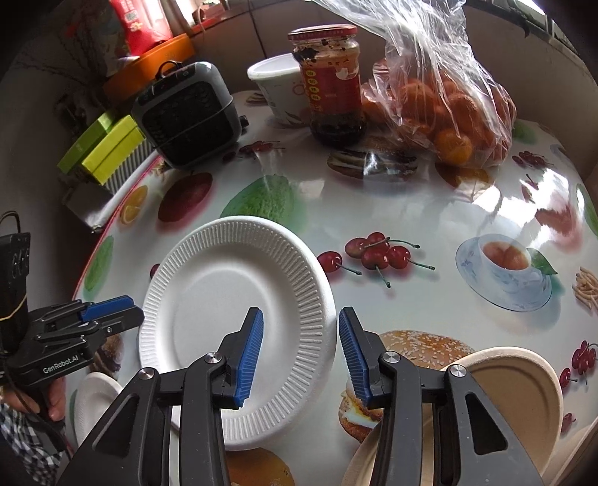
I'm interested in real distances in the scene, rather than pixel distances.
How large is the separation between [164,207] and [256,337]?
23.8cm

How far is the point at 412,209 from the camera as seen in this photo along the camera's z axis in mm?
174

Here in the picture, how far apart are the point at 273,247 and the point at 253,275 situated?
0.087ft

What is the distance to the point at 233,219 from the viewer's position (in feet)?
0.578

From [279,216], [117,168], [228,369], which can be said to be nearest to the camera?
[228,369]

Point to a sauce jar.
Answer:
[332,82]

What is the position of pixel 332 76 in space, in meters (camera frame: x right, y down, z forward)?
(0.031, -0.162, 0.162)

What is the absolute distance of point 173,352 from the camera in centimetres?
15.8

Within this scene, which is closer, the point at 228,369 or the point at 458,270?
the point at 228,369

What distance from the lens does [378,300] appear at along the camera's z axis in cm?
14.6

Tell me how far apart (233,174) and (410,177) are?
0.632 feet

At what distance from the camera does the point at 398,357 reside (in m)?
0.075

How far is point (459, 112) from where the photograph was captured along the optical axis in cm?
14.8

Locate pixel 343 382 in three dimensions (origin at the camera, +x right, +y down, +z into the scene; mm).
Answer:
(28, 79, 126)

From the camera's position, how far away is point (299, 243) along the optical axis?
15.2 centimetres

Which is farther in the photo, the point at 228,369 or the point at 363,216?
the point at 363,216

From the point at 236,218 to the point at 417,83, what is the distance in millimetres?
222

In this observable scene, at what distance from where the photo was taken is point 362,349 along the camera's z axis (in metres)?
0.082
